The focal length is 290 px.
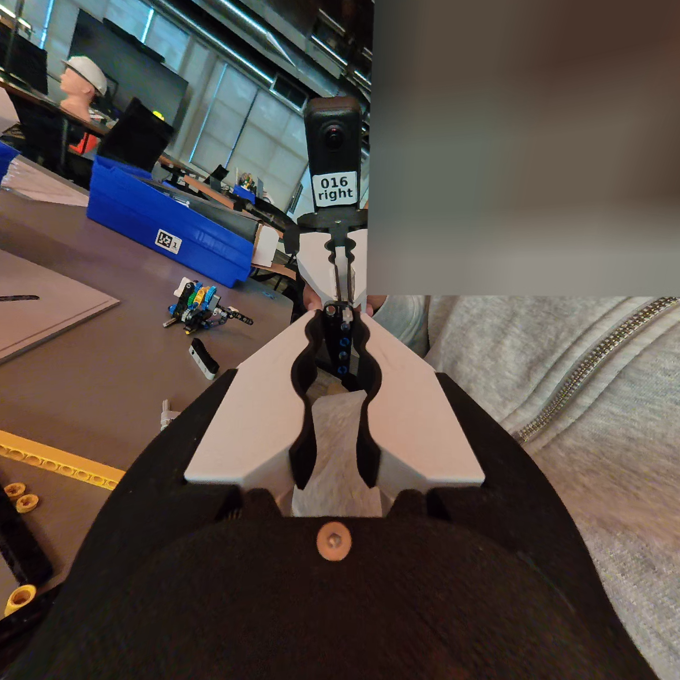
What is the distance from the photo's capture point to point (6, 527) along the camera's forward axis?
12.7cm

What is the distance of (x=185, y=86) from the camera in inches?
186.95

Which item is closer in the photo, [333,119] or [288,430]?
[288,430]

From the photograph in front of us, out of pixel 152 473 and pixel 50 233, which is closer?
pixel 152 473

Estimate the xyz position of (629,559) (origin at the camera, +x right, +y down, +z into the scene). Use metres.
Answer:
(0.121, 0.092, 0.124)

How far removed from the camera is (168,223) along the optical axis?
52.7 centimetres

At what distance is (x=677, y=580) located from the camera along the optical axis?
0.11 metres

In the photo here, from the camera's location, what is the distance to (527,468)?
0.07m

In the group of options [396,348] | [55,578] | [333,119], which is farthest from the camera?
[333,119]

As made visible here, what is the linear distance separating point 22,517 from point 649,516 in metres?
0.28

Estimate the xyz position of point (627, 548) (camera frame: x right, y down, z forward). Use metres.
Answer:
(0.123, 0.089, 0.127)

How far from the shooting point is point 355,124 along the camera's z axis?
0.749ft

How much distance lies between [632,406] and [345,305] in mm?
158

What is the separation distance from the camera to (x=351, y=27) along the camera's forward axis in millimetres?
3457

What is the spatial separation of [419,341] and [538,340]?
0.16m

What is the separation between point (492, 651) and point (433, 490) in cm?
2.5

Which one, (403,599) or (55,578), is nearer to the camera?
(403,599)

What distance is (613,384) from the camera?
0.16 m

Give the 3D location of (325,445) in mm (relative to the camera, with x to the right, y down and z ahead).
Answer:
(-13, 93, 258)

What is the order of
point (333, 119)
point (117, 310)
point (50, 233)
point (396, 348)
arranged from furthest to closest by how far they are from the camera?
point (50, 233), point (117, 310), point (333, 119), point (396, 348)

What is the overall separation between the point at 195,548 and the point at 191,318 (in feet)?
1.13

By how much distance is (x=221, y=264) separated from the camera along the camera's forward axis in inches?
22.39

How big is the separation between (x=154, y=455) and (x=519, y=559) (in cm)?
7.7
